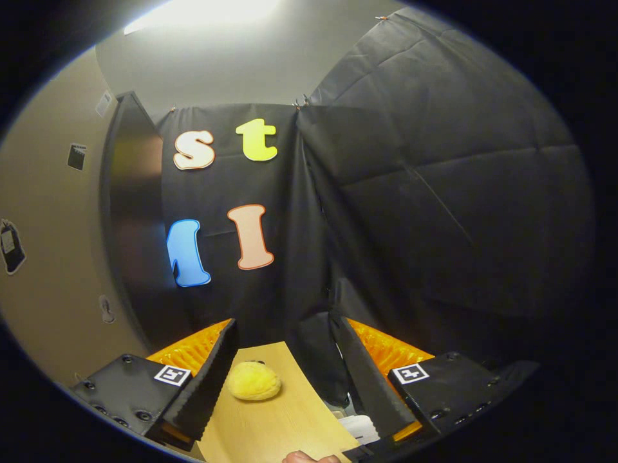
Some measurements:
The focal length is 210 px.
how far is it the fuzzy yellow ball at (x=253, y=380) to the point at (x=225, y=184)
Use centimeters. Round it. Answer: 84
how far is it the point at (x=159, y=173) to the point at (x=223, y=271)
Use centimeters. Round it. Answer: 52
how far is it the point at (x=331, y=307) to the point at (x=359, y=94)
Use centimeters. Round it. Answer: 97
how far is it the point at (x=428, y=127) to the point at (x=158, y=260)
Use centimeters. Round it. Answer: 72
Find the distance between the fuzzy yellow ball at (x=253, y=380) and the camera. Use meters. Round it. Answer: 0.42
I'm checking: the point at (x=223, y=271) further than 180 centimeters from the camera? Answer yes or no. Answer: No
